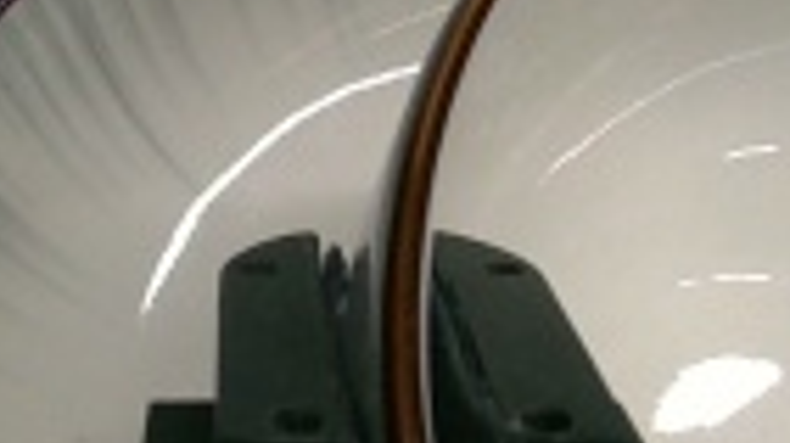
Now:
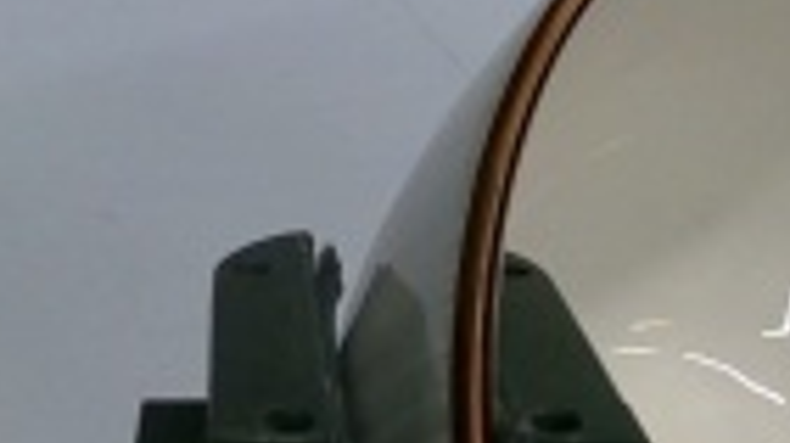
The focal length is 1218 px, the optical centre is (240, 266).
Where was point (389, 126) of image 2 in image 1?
out of view
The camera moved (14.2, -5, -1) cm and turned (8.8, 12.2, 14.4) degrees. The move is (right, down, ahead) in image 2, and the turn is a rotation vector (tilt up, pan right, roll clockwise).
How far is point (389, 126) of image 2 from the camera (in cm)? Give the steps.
In image 1: out of view, so can't triangulate
Estimated depth ≈ 28.3 cm
